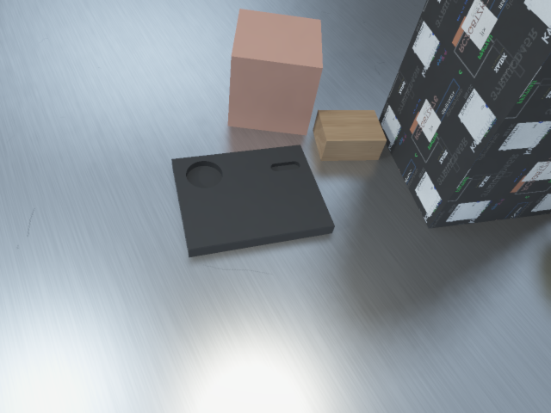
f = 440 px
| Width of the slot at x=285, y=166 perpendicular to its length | 0.7 cm |
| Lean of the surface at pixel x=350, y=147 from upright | 0 degrees |
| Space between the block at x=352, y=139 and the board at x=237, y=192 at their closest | 1.4 cm |
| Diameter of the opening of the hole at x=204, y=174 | 2.3 cm |
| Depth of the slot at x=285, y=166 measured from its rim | 0.3 cm |
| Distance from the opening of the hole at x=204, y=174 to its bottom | 0.5 cm |
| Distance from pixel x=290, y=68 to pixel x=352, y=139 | 6.4 cm |
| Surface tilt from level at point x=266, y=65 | 89 degrees |
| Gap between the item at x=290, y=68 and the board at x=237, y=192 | 1.9 cm |
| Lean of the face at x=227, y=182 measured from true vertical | 90 degrees |
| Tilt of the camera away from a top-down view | 38 degrees |
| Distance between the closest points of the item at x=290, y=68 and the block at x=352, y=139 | 0.5 cm |
